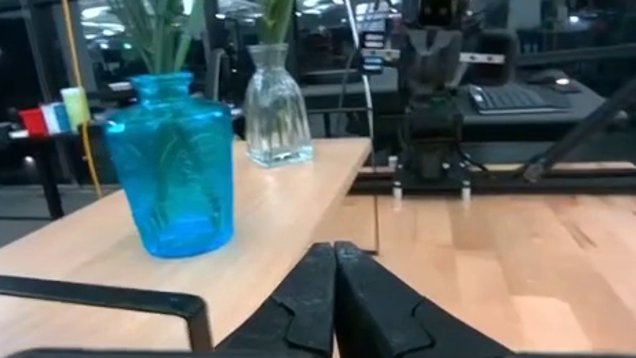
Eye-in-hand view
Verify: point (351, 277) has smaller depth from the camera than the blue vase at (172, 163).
Yes
